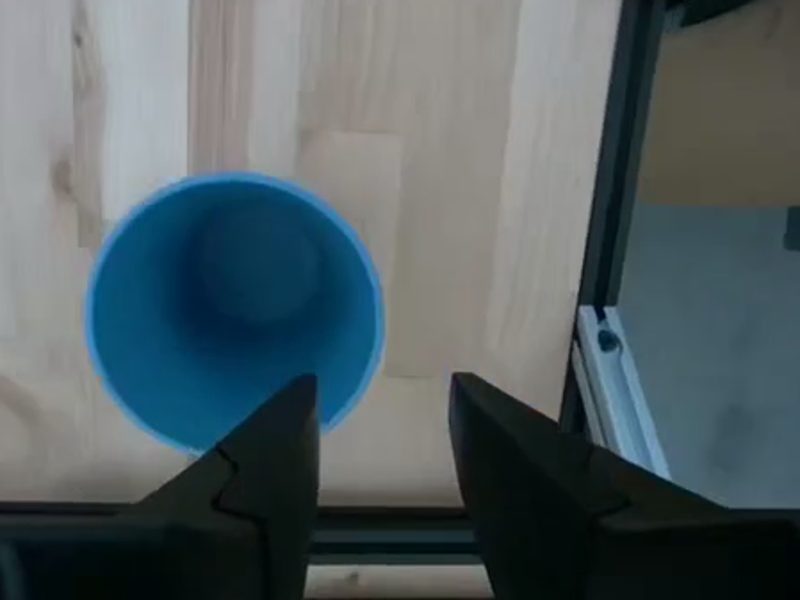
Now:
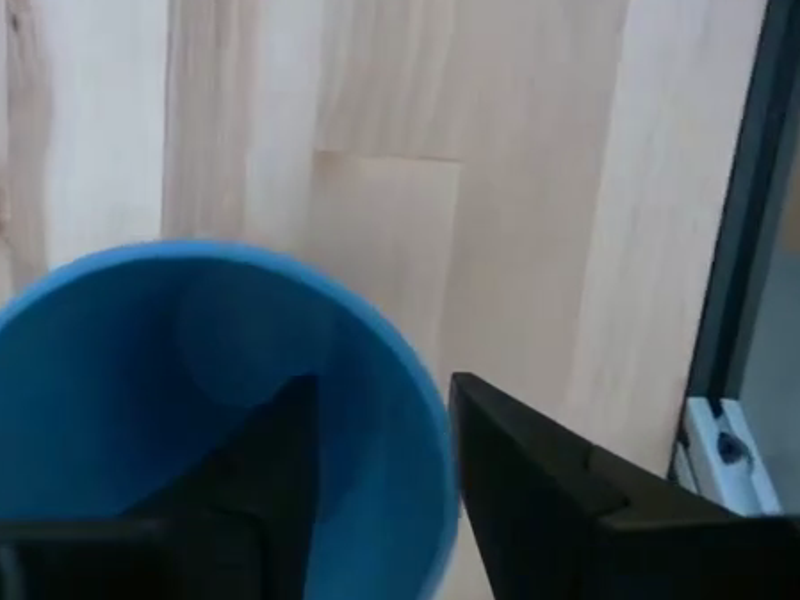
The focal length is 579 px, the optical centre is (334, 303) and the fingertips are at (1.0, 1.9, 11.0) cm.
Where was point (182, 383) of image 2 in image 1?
[206, 298]
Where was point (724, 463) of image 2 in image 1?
[602, 352]
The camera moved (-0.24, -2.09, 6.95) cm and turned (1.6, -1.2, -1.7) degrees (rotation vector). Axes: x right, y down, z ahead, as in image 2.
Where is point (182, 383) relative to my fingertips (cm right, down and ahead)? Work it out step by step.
Match in image 1: (206, 298)
Lens distortion: small
With the camera's turn undone = (206, 298) rotated by (-1.6, 1.2, 1.7) degrees = (219, 311)
Parallax in y = 311 - 383 = -72 px
Pixels from centre = 311 - 303 = 8 px
Depth = (focal length * move down - pixels from centre * move ahead) / parallax = (579 * (-2.09) - 8 * 6.95) / (-72) = (-1210.11 - 55.6) / (-72) = -1265.71 / (-72) = 17.6 cm
Right of the camera = (x - centre x) * depth / focal length = (182 - 334) * 17.6 / 579 = -4.6 cm
Down from the camera = (y - centre y) * depth / focal length = (383 - 303) * 17.6 / 579 = 2.4 cm
Offset = (right, down, depth) - fingertips = (-4.6, 2.4, 17.6) - (1.0, 1.9, 11.0) = (-5.6, 0.5, 6.6) cm
If I closed now, would that point be between the fingertips? no
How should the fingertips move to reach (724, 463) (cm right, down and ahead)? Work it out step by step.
Match in image 1: (602, 352)
Lens distortion: small
With the camera's turn undone = (602, 352) rotated by (-1.6, 1.2, 1.7) degrees = (616, 377)
Parallax in x = 616 - 724 = -108 px
Pixels from centre = 616 - 334 = 282 px
Depth = (focal length * move right - pixels from centre * move ahead) / parallax = (579 * (-0.24) - 282 * 6.95) / (-108) = (-138.96 - 1959.9) / (-108) = -2098.86 / (-108) = 19.4 cm
Right of the camera: about 13.2 cm
Down from the camera: about 5.5 cm
Offset = (right, down, depth) - fingertips = (13.2, 5.5, 19.4) - (1.0, 1.9, 11.0) = (12.2, 3.6, 8.4) cm
If I closed now, would that point be between the fingertips? no
